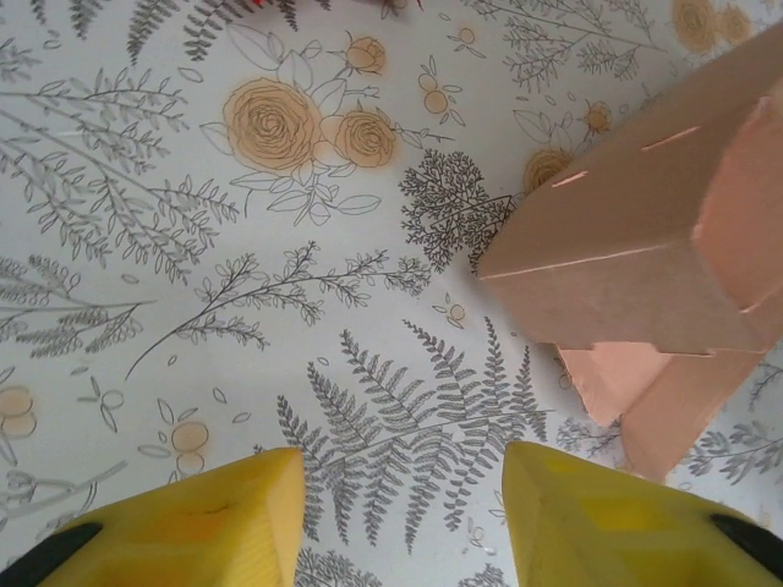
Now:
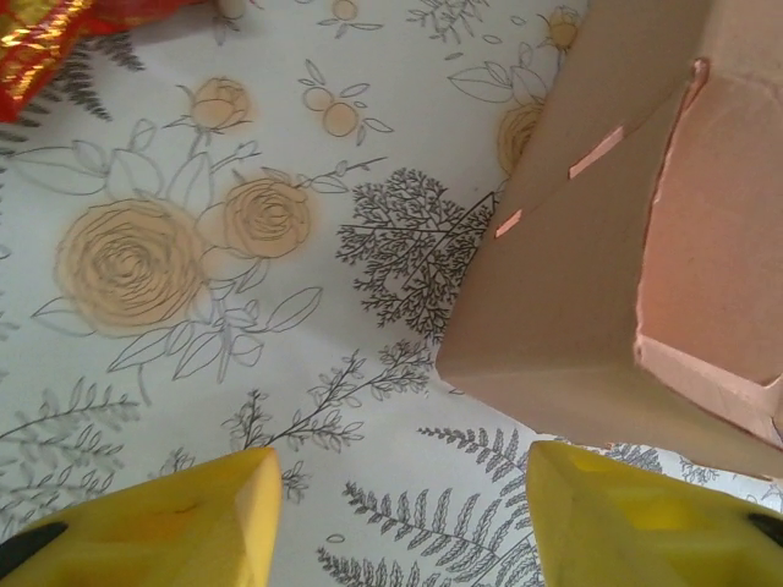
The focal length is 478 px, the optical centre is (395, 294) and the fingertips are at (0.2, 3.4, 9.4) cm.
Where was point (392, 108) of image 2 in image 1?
[470, 111]
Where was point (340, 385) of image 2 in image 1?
[367, 266]
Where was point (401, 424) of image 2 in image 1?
[394, 311]
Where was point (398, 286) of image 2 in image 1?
[428, 223]
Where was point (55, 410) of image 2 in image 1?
[188, 190]
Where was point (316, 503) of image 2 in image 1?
[320, 331]
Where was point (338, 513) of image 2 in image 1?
[331, 345]
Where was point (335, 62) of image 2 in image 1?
[447, 65]
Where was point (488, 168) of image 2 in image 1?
[514, 179]
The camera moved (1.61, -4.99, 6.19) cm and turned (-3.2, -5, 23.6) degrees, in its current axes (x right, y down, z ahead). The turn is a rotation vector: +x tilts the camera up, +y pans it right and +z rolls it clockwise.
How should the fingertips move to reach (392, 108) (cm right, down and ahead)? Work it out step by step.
Match in image 1: (470, 111)
Lens distortion: small
Without the rotation = (470, 111) rotated by (3.2, 5, -23.6) degrees = (426, 54)
Parallax in y = 54 - 108 = -54 px
Pixels from centre = 54 - 294 = -240 px
Depth = (focal length * move down - pixels from centre * move ahead) / parallax = (478 * (-4.99) - (-240) * 6.19) / (-54) = (-2385.22 - (-1485.6)) / (-54) = -899.62 / (-54) = 16.7 cm
Right of the camera = (x - centre x) * depth / focal length = (392 - 395) * 16.7 / 478 = -0.1 cm
Down from the camera = (y - centre y) * depth / focal length = (108 - 294) * 16.7 / 478 = -6.5 cm
From the fingertips = (right, down, depth) - fingertips = (-0.1, -6.5, 16.7) - (0.2, 3.4, 9.4) = (-0.3, -9.9, 7.3) cm
Between the fingers? no
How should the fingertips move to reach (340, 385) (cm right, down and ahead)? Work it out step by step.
Match in image 1: (367, 266)
Lens distortion: small
Without the rotation = (367, 266) rotated by (3.2, 5, -23.6) degrees = (393, 245)
Parallax in y = 245 - 385 = -140 px
Pixels from centre = 245 - 294 = -49 px
Depth = (focal length * move down - pixels from centre * move ahead) / parallax = (478 * (-4.99) - (-49) * 6.19) / (-140) = (-2385.22 - (-303.31)) / (-140) = -2081.91 / (-140) = 14.9 cm
Right of the camera = (x - centre x) * depth / focal length = (340 - 395) * 14.9 / 478 = -1.7 cm
Down from the camera = (y - centre y) * depth / focal length = (385 - 294) * 14.9 / 478 = 2.8 cm
From the fingertips = (right, down, depth) - fingertips = (-1.7, 2.8, 14.9) - (0.2, 3.4, 9.4) = (-1.9, -0.6, 5.5) cm
Between the fingers? no
